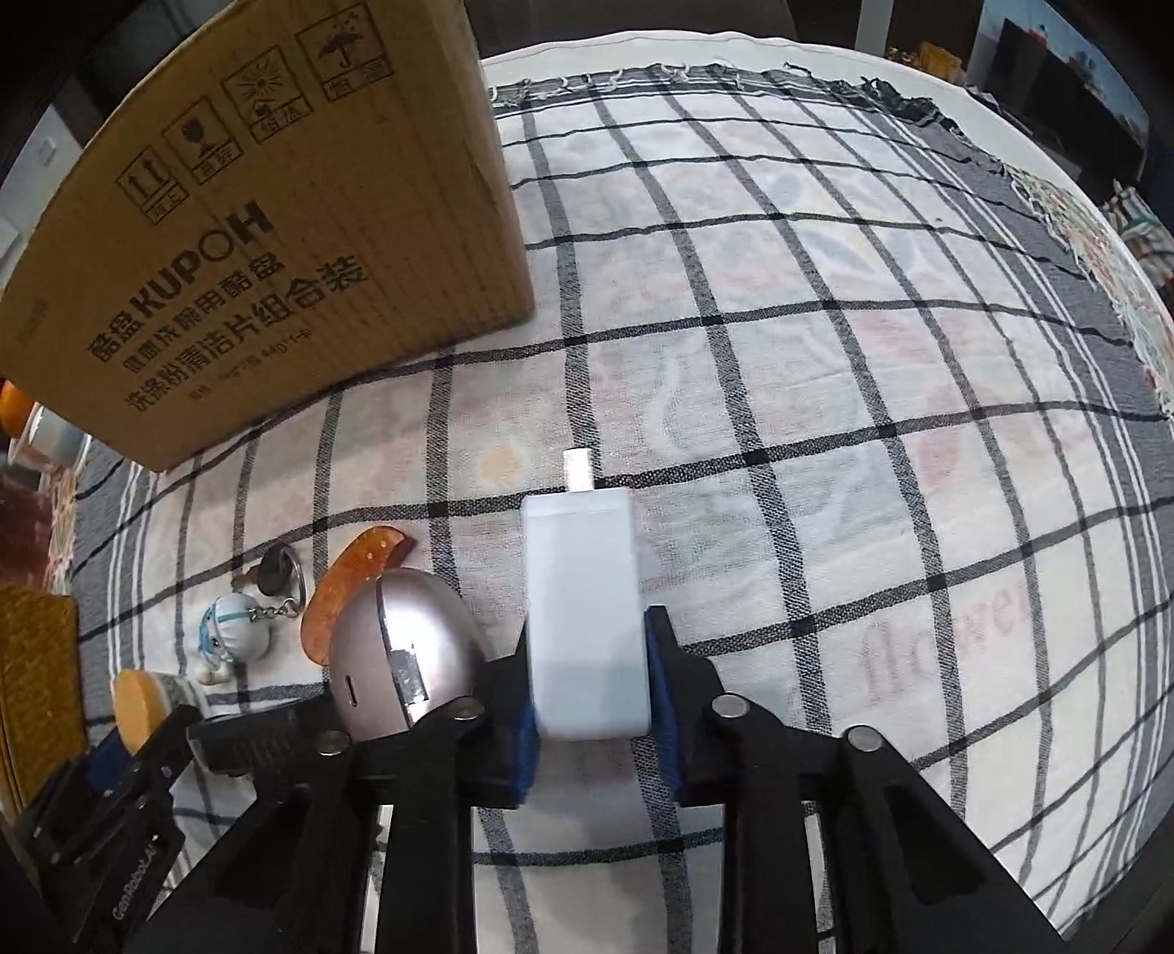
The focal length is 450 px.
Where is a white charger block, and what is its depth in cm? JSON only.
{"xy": [585, 624], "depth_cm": 8.9}
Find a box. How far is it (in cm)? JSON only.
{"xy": [291, 213], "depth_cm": 8.3}
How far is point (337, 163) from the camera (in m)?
0.07
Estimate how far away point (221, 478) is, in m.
0.16
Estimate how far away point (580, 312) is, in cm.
16.1
